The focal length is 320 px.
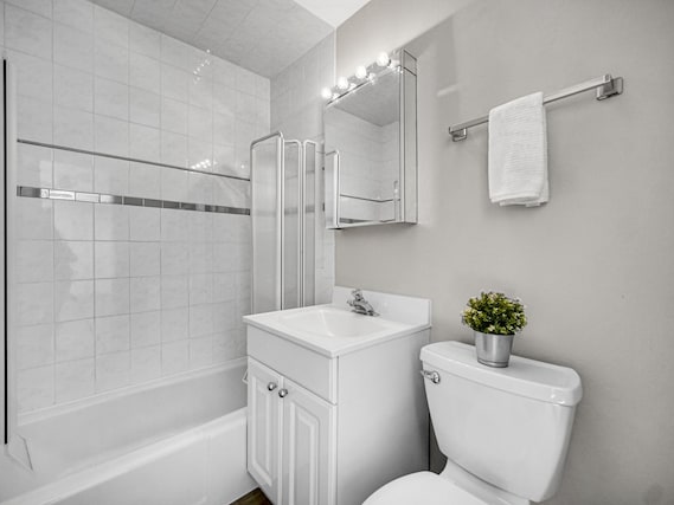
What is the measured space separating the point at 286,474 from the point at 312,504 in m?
0.18

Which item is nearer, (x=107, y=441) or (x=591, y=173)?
(x=591, y=173)

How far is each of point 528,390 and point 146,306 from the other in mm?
2058

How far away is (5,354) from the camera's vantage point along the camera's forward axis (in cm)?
91

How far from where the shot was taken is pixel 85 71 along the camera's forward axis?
1793mm

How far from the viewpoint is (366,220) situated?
1606 millimetres

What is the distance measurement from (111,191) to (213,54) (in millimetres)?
1165

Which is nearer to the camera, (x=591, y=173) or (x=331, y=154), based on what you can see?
(x=591, y=173)

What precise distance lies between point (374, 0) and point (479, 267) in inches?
59.5

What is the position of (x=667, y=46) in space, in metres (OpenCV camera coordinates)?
(0.88, -0.55, 0.82)

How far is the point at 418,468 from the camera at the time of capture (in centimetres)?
133

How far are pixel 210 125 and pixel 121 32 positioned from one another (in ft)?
2.16

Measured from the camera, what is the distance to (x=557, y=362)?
3.32ft

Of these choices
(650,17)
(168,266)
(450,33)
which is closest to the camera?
(650,17)

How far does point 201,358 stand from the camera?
7.20 feet

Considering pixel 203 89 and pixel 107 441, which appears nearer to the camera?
pixel 107 441

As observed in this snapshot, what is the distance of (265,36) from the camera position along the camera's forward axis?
1998 mm

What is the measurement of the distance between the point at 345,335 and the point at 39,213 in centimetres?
170

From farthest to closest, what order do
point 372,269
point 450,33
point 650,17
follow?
1. point 372,269
2. point 450,33
3. point 650,17

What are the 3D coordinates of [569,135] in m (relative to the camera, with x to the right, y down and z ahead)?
(0.74, -0.37, 0.98)

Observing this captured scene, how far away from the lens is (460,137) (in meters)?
1.28

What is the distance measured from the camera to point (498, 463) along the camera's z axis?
0.91 m

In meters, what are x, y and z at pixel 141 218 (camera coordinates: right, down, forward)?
(-1.21, -0.21, 1.99)
